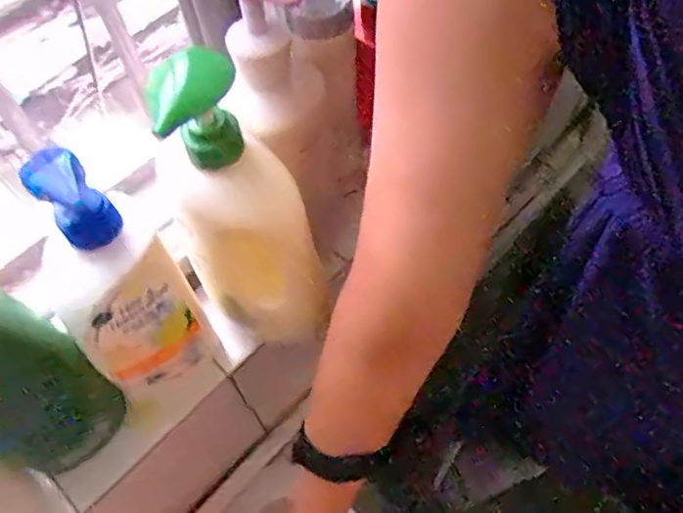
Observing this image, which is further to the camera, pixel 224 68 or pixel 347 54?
pixel 347 54

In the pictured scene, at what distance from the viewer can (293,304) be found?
453 millimetres

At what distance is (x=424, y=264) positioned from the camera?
35.2 cm

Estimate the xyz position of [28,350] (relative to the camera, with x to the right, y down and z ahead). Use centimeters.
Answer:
(-19.7, 5.9, 36.4)

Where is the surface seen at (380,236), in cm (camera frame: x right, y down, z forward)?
(2.2, -1.2, 33.5)

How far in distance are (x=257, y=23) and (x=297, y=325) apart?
23.0cm

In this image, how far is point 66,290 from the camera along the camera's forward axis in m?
0.623

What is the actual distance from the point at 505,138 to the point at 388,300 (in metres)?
0.117

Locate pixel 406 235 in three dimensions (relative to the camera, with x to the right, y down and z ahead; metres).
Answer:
(0.038, -0.012, 0.338)

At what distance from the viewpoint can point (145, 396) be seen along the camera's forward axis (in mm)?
463

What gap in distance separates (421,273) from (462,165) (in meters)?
0.073

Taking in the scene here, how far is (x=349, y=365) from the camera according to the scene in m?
0.383

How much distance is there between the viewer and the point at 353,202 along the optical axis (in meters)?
0.554

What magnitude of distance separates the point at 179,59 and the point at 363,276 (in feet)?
0.517

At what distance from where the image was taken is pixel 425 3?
250 mm

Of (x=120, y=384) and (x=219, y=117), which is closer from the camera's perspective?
(x=219, y=117)

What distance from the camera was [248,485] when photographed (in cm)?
64.4

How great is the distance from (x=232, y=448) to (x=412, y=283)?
37.6 centimetres

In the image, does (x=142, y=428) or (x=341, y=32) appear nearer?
(x=341, y=32)

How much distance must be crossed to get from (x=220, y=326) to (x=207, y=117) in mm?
318

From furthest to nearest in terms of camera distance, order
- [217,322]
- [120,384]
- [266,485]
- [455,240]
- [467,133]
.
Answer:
[266,485], [217,322], [120,384], [455,240], [467,133]

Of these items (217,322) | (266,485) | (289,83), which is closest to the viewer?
(289,83)

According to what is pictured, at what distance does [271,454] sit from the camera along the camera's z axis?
2.157ft
